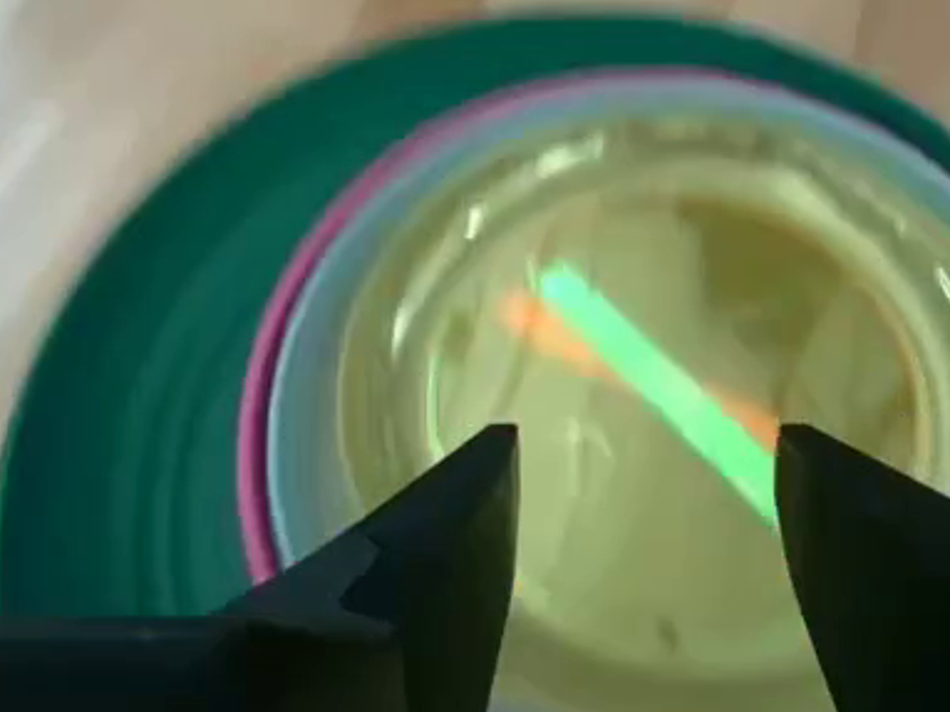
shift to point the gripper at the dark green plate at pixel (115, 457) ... left 11.9cm, down 4.2cm
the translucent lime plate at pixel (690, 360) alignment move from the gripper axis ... right 2.2cm, down 3.0cm
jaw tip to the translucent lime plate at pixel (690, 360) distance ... 10.9cm
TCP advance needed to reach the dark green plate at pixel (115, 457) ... 7.0cm
